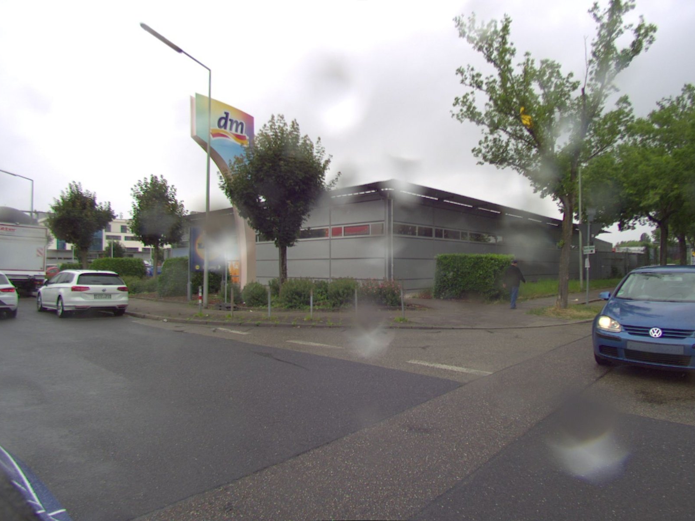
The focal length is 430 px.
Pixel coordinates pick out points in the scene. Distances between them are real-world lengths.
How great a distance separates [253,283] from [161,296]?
6072 mm

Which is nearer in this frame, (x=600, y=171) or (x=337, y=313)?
(x=337, y=313)

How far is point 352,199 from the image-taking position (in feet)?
70.9

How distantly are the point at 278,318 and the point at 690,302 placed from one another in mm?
9234

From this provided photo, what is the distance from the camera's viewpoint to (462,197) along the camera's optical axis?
22.7 m

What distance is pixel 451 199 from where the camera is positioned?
23.2 m

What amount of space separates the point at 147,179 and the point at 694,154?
28530 mm

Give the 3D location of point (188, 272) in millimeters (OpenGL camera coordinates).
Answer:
(-7371, -562, -20513)

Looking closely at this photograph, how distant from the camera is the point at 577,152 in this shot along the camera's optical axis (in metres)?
12.9

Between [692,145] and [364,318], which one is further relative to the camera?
[692,145]

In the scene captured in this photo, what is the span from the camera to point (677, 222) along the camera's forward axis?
31.1 meters

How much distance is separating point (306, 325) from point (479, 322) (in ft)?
14.9

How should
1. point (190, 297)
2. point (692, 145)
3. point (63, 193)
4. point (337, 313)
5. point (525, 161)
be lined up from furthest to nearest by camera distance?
point (63, 193) → point (692, 145) → point (190, 297) → point (525, 161) → point (337, 313)

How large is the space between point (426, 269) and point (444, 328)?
12.1 metres

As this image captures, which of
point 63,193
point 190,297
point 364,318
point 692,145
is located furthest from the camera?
point 63,193

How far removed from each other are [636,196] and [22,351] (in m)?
27.7

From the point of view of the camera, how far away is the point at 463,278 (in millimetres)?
16560

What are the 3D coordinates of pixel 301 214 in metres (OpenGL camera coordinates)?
(-1.68, 1.67, -16.09)

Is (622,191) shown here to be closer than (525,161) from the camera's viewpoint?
No

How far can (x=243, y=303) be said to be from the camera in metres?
15.9

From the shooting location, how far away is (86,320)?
1305 centimetres

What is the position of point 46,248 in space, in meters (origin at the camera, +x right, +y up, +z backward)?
(-15.56, 0.60, -23.09)

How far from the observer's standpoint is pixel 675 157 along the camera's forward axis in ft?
74.9
